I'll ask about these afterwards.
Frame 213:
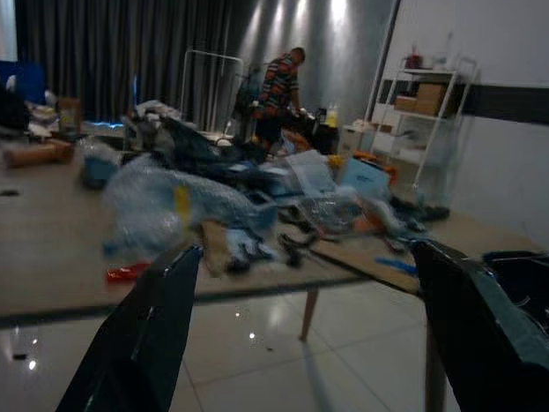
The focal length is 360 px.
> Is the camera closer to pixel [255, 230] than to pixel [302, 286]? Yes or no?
no
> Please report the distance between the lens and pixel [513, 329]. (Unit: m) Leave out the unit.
0.067
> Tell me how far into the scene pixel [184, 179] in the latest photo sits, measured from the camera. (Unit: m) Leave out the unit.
0.467
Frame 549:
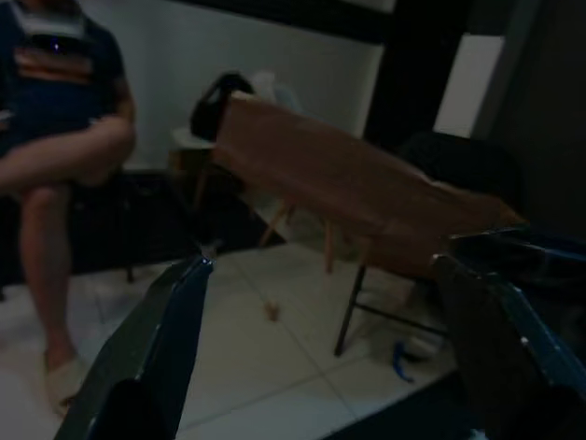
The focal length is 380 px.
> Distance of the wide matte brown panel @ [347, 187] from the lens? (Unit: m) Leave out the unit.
0.192
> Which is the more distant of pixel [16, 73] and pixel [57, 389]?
pixel [16, 73]
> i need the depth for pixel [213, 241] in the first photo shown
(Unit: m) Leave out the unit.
0.446
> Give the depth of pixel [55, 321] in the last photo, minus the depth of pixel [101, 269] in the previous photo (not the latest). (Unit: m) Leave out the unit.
0.602
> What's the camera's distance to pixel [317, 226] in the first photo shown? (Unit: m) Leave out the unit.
0.573
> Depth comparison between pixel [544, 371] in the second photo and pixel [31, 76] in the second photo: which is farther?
pixel [31, 76] in the second photo
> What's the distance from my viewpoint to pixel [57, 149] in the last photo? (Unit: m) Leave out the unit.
0.912
